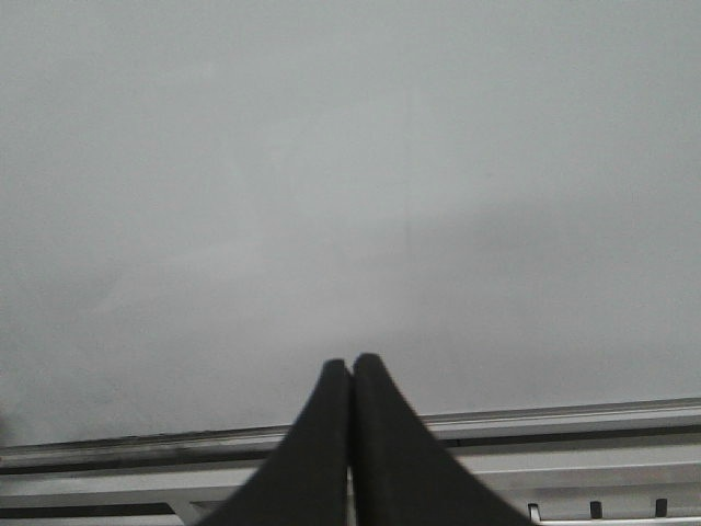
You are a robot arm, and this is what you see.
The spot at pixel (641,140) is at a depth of 0.21 metres.
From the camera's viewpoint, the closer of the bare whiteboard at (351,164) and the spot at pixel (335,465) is the spot at pixel (335,465).
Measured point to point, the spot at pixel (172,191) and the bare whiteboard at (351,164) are 0.09 metres apart.
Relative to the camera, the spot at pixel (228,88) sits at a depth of 0.22 metres.
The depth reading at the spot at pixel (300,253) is 0.26 metres.
